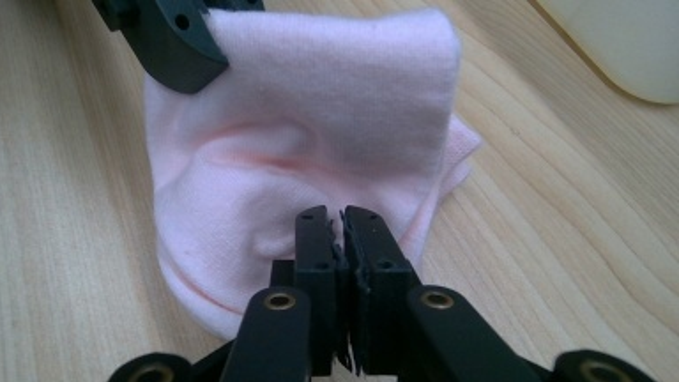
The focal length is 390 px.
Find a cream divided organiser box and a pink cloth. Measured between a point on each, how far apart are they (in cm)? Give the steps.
Cream divided organiser box: at (623, 30), depth ~ 16.1 cm
Pink cloth: at (320, 126), depth ~ 8.5 cm
Offset across the image ~ 14.3 cm
Depth offset = 16.1 - 8.5 = 7.6 cm
Straight-line distance = sqrt(offset across the image**2 + depth offset**2) = sqrt(14.3**2 + 7.6**2) = 16.2 cm
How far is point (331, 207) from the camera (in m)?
0.098
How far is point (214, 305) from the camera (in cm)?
8.8
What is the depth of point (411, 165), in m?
0.090
